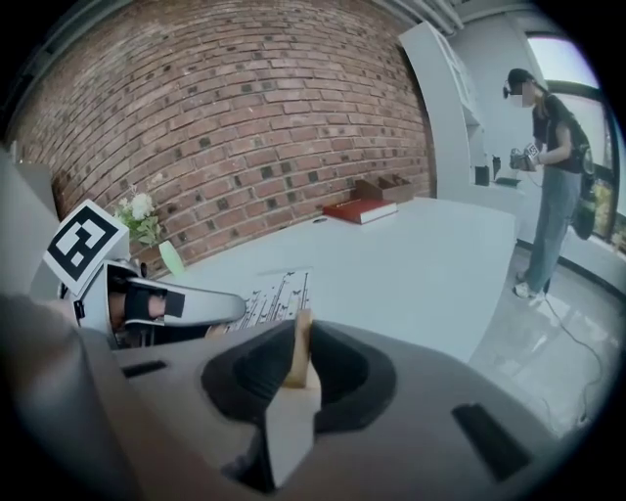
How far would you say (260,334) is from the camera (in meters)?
0.082

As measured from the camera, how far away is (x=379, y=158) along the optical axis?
0.636 m

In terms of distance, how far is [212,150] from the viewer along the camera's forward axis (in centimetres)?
40.3

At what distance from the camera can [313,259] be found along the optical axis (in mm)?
313

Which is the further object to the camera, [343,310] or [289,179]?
[289,179]

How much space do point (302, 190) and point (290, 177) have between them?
71 millimetres

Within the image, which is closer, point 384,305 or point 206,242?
point 384,305

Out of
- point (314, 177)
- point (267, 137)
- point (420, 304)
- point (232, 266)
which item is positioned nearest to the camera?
point (420, 304)

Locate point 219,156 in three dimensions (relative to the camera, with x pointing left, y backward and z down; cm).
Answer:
(29.8, -41.9, -32.7)

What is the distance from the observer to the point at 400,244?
0.274 m

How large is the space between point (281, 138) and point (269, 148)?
0.196 feet

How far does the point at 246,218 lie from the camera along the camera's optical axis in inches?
20.78

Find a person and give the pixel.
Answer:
[553, 158]

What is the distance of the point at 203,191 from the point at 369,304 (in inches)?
22.95

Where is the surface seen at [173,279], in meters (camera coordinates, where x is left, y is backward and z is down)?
(0.462, -0.411, 0.102)

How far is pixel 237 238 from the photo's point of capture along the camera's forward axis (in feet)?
1.760

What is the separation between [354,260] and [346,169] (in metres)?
0.512

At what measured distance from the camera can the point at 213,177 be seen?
1.432 ft
